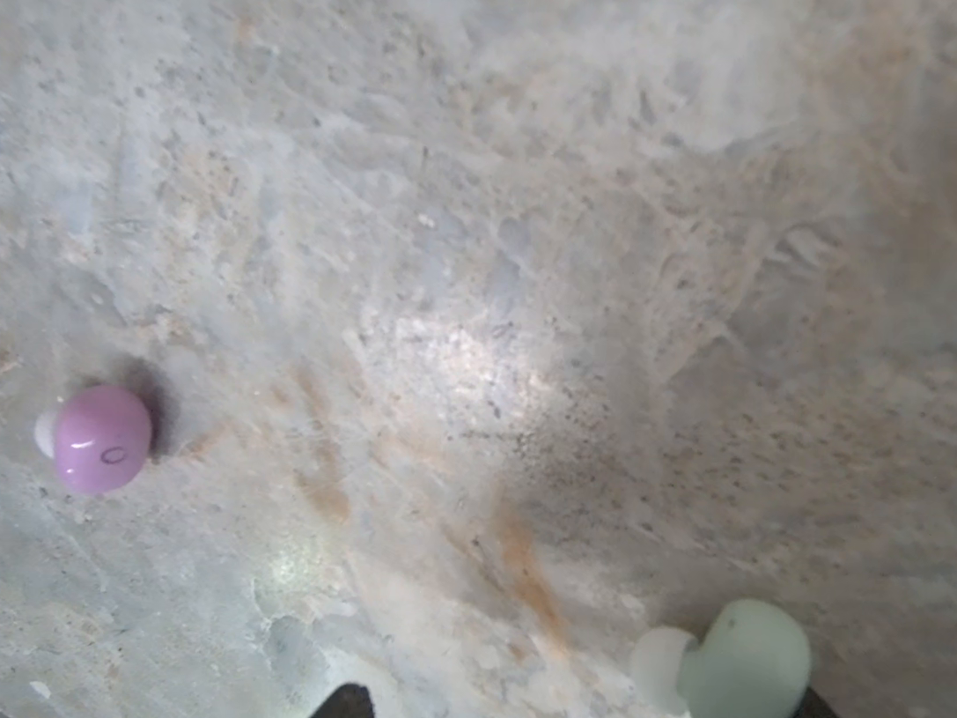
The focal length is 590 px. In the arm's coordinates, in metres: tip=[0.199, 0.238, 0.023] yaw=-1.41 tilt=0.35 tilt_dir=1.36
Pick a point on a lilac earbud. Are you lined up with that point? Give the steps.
Lilac earbud: pixel (103, 438)
Where the gripper would land: (592, 651)
Offset right in the picture ≈ -0.093 m
Offset up in the picture ≈ 0.030 m
Picture right, in the arm's axes = (cos(yaw), sin(yaw)) = (cos(-1.41), sin(-1.41)) = (0.160, -0.987)
Picture up, in the arm's axes = (-sin(yaw), cos(yaw)) = (0.987, 0.160)
Move = offset right × picture right + offset up × picture up = -0.093 × (0.160, -0.987) + 0.030 × (0.987, 0.160) = (0.015, 0.097) m
New position = tip + move = (0.199, 0.238) + (0.015, 0.097) = (0.214, 0.335) m
Distance to move = √(0.015² + 0.097²) = 0.098 m
Lined up (within 0.02 m)? 0.098 ≥ 0.02, so no
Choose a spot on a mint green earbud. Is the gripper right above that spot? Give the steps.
Mint green earbud: pixel (745, 677)
Where the gripper would land: (592, 651)
Offset right in the picture ≈ 0.026 m
Offset up in the picture ≈ 0.012 m, ignoring height (the point only appears below the landing spot because of the viewpoint)
Picture right, in the arm's axes = (cos(yaw), sin(yaw)) = (cos(-1.41), sin(-1.41)) = (0.160, -0.987)
Picture up, in the arm's axes = (-sin(yaw), cos(yaw)) = (0.987, 0.160)
Move = offset right × picture right + offset up × picture up = 0.026 × (0.160, -0.987) + 0.012 × (0.987, 0.160) = (0.016, -0.024) m
New position = tip + move = (0.199, 0.238) + (0.016, -0.024) = (0.215, 0.214) m
Distance to move = √(0.016² + (-0.024)²) = 0.029 m
Lined up (within 0.02 m)? 0.029 ≥ 0.02, so no
